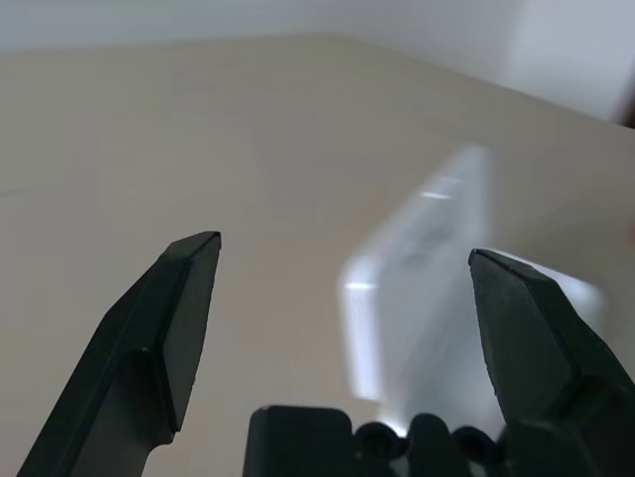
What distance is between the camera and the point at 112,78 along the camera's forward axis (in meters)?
0.755

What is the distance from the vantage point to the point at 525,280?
96 millimetres

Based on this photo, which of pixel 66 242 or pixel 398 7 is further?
pixel 398 7

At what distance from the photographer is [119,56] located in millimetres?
829

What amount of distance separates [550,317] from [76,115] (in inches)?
26.28

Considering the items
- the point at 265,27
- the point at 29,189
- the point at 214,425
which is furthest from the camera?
the point at 265,27

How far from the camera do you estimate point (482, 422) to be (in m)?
0.233

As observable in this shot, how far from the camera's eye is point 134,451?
0.078 meters

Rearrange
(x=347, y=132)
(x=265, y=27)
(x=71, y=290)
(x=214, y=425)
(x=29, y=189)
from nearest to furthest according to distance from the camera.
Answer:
(x=214, y=425), (x=71, y=290), (x=29, y=189), (x=347, y=132), (x=265, y=27)

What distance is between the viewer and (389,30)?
963 millimetres

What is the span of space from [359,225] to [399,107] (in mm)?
343

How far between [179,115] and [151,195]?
0.226m

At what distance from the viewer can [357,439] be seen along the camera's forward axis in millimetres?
61

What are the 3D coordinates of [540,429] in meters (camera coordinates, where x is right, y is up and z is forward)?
(0.031, -0.027, 0.062)

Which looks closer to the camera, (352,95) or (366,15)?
(352,95)

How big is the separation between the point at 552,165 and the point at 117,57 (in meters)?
0.764

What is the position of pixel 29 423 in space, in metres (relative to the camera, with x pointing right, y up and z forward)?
(-0.149, -0.096, 0.227)

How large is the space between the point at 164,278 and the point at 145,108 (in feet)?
2.006

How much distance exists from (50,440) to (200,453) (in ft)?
0.572

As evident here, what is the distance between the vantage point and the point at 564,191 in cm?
46.9

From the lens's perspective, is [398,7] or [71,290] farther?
[398,7]

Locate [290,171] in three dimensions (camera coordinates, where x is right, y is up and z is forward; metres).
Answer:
(-0.029, 0.072, 0.479)

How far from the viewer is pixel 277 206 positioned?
0.418 m
